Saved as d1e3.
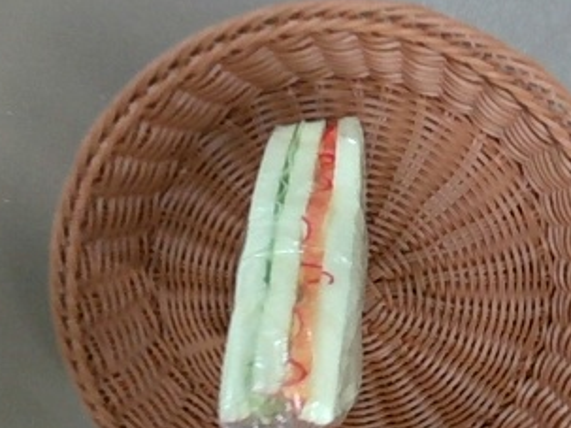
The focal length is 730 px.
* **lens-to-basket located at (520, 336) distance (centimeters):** 37.9
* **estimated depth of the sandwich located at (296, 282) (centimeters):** 31.0
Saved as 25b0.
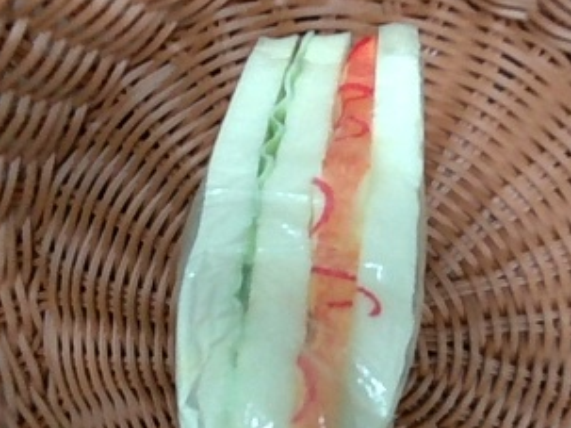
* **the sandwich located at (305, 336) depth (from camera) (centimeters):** 14.3
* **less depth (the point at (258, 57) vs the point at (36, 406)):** point at (258, 57)
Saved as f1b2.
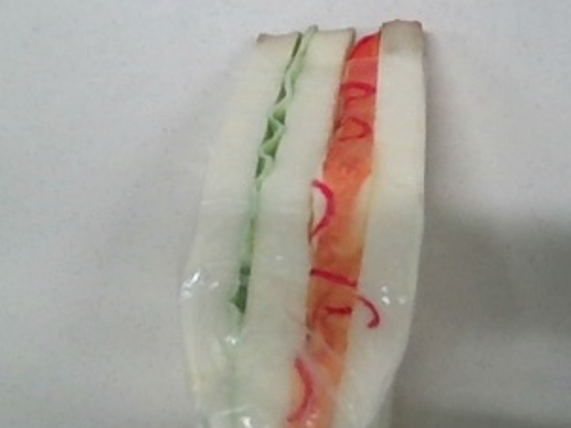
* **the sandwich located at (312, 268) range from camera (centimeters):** 15.5
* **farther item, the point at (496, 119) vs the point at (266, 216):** point at (496, 119)
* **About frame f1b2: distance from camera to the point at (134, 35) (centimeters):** 21.7
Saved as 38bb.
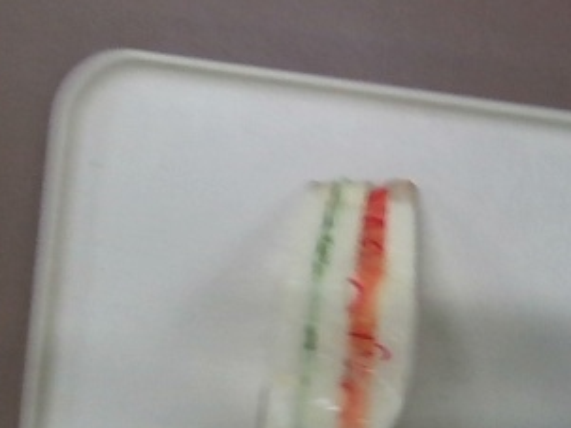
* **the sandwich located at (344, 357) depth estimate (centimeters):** 26.1
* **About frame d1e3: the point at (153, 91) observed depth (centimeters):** 34.3
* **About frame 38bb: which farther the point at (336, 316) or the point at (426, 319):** point at (426, 319)
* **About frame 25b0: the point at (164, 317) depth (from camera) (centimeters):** 24.9
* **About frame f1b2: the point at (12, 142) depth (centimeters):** 23.0
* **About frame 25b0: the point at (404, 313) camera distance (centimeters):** 14.6
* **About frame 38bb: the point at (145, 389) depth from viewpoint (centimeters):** 34.5
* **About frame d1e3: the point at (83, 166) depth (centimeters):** 36.0
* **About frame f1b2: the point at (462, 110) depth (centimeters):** 20.2
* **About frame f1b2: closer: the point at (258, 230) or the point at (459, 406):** point at (258, 230)
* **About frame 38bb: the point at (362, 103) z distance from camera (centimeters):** 32.1
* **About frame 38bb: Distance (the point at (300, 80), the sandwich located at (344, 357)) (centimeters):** 12.6
